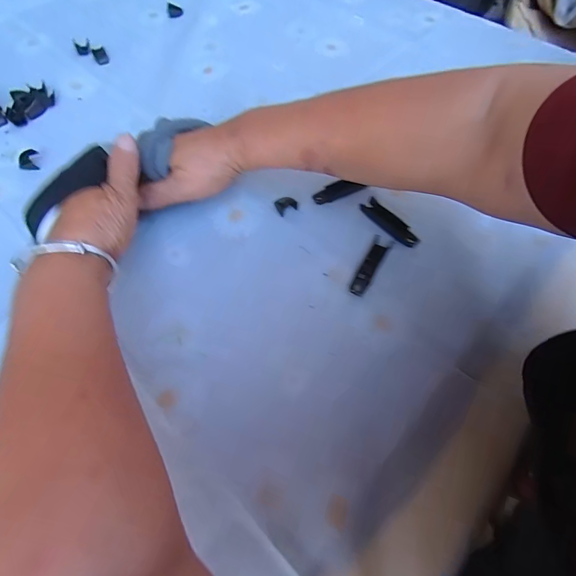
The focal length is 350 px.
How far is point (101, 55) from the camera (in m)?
0.47
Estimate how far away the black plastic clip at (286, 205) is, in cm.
34.7
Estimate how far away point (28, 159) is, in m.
0.37
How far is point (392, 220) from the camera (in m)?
0.33
